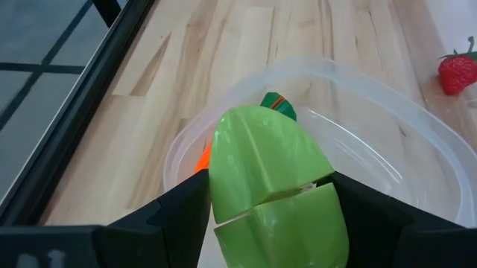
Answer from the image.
1. Which way, up or down in its own camera frame, should the end effector shift to point directly at the small red strawberry?
up
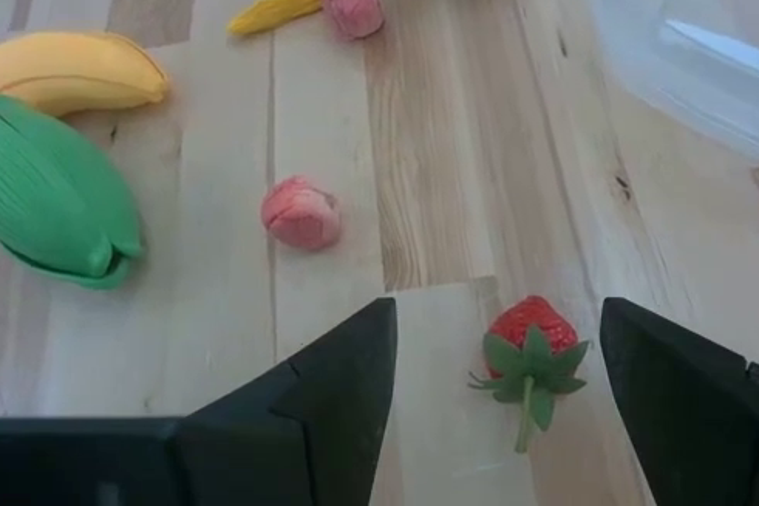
2. Which way, up or down in its own camera frame, should the end effector shift to point directly at the strawberry at (535, 350)?
down
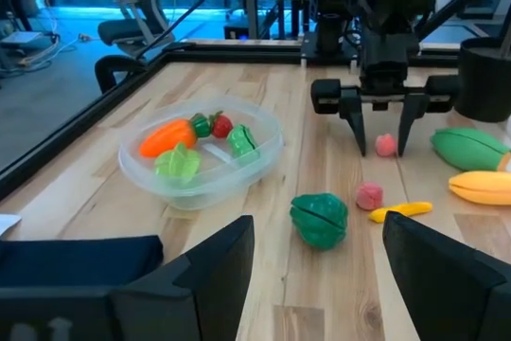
3. Which way, up or down in its own camera frame, should the end effector shift to point directly at the dark blue cloth at (103, 261)?
down
